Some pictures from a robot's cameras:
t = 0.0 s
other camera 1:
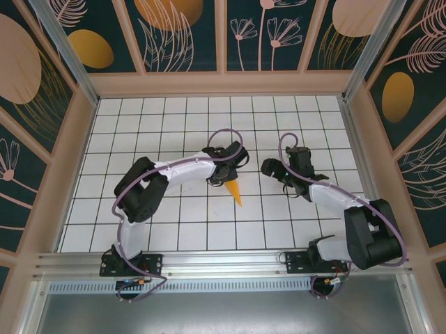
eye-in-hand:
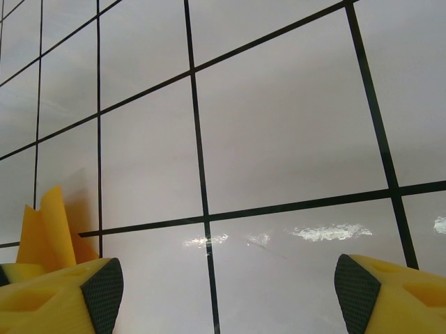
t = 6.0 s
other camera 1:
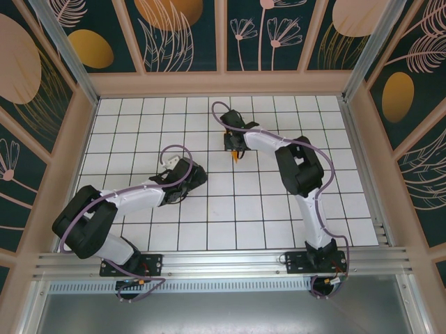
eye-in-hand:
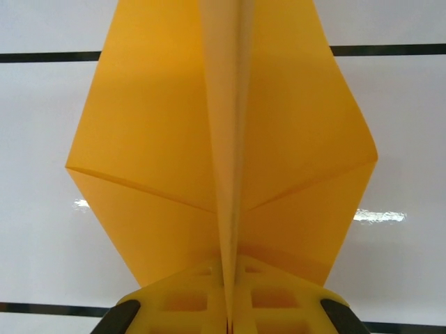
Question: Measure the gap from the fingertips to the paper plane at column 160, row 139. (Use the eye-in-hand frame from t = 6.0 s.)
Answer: Around 5.0 cm.

